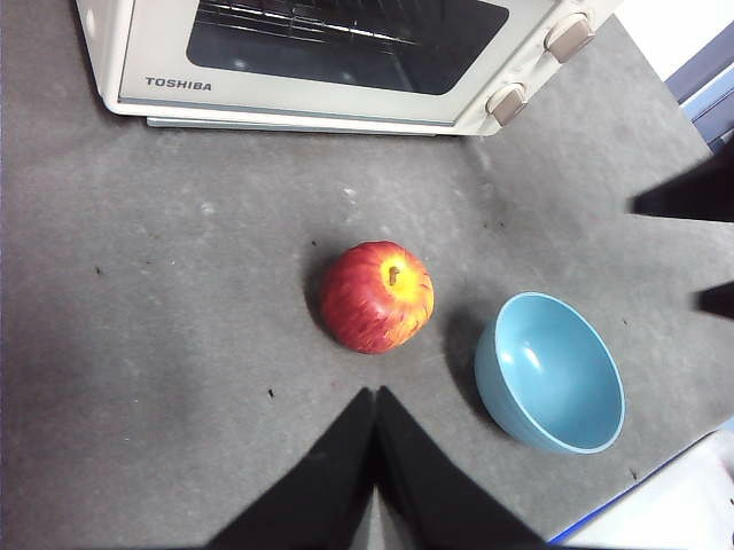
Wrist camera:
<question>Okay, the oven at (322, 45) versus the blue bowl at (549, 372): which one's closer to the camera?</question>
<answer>the oven</answer>
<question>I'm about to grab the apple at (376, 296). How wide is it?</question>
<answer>0.08 m</answer>
